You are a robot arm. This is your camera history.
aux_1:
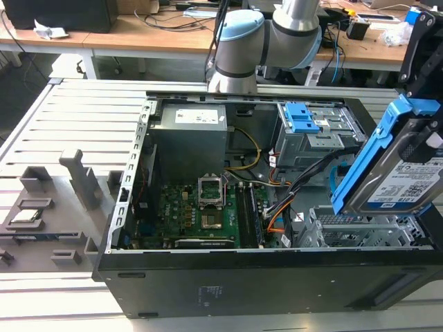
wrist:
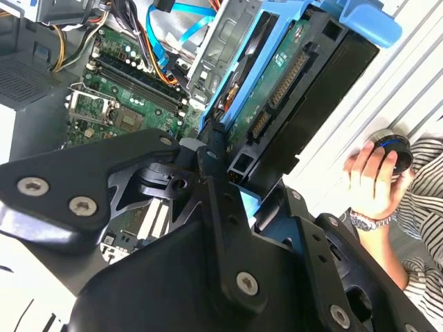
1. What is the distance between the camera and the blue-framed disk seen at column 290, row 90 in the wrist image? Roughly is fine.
106 millimetres
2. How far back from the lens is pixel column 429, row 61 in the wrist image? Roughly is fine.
406 millimetres
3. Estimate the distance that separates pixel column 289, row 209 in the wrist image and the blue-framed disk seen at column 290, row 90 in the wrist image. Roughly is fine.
47 millimetres
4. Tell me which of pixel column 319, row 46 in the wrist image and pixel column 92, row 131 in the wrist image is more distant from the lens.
pixel column 92, row 131 in the wrist image
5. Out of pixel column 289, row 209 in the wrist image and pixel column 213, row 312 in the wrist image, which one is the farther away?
pixel column 289, row 209 in the wrist image
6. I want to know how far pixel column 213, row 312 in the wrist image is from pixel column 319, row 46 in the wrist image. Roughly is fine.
89 millimetres
